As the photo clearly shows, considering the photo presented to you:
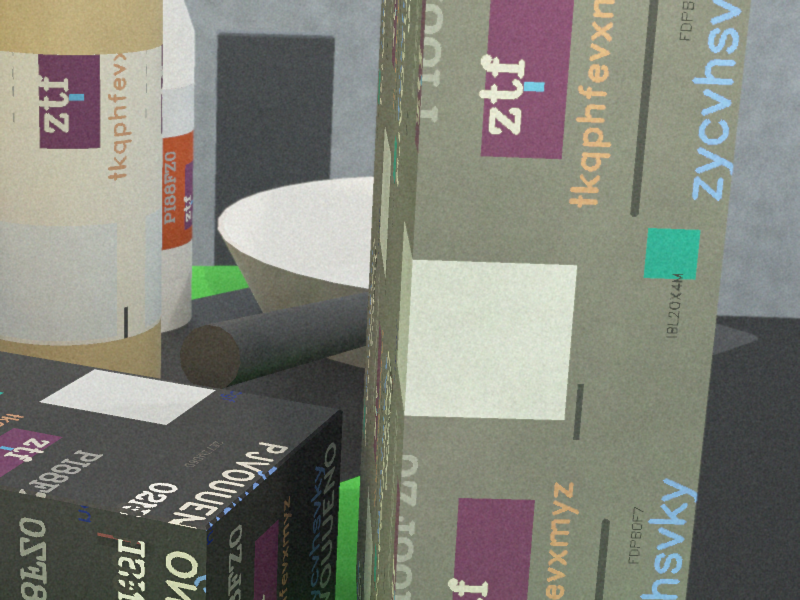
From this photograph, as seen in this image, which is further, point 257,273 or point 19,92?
point 257,273

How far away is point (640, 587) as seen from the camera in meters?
0.320

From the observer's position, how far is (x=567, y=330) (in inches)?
11.95

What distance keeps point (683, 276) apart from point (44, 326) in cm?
36.0

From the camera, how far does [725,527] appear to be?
2846 mm

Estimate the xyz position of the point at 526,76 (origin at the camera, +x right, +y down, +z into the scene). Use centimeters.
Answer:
(2.3, -4.0, 28.9)

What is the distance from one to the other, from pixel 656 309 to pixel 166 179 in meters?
0.467

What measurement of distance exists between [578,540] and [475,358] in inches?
1.70

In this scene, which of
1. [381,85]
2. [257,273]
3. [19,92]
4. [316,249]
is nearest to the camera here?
[381,85]

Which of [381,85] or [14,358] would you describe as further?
[14,358]

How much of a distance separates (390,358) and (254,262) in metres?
0.373

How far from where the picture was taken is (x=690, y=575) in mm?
2656

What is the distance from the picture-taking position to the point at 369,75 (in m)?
3.877

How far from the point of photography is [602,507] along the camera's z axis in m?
0.314

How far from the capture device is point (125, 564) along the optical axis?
416 millimetres

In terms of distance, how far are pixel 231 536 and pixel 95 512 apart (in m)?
0.036

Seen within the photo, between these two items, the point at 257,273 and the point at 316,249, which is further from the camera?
the point at 316,249

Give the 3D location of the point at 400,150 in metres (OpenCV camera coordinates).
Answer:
(0.000, -0.032, 0.349)

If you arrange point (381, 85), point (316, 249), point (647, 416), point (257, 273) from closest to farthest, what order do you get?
point (647, 416)
point (381, 85)
point (257, 273)
point (316, 249)

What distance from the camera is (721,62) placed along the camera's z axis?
0.952 feet

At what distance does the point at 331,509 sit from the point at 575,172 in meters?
0.223

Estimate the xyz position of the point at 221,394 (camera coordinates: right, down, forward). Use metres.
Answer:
(-0.055, 0.029, 0.497)

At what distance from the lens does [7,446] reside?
0.449m
